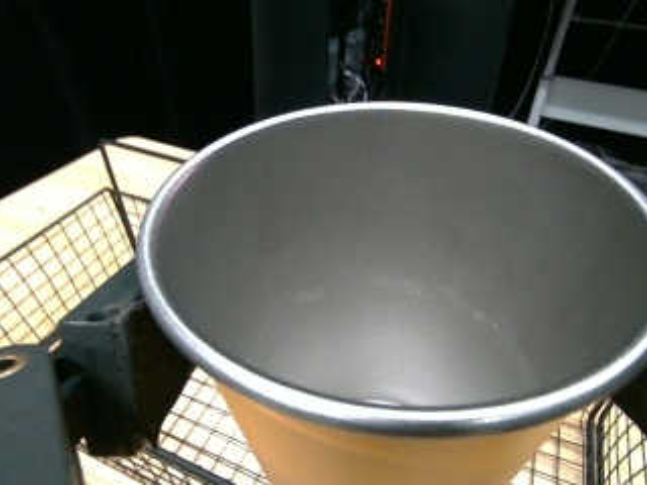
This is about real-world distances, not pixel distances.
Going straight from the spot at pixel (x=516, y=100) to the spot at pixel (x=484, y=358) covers 189.1 centimeters.
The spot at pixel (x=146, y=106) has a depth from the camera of 137.3 centimeters.
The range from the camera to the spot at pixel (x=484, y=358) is 10.9 centimeters.
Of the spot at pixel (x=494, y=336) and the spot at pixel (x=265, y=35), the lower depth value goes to the spot at pixel (x=494, y=336).
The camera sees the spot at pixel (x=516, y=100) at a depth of 173.7 centimeters.
